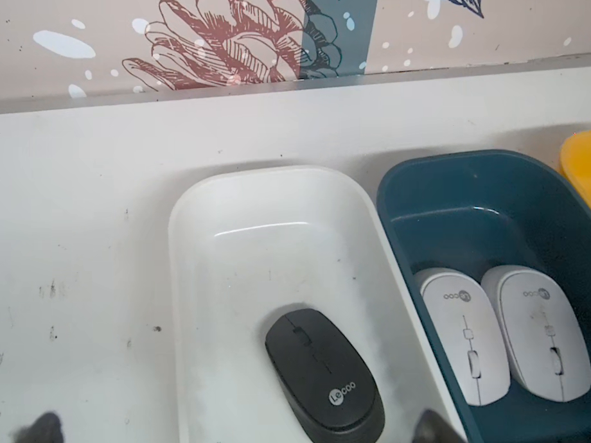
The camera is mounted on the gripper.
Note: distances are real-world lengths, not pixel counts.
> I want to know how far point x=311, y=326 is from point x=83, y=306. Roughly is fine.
7 inches
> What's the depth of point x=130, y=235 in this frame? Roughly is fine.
15 inches
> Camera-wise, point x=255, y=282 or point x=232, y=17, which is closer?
point x=255, y=282
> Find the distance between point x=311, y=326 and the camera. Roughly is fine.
13 inches
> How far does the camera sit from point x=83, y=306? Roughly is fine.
14 inches
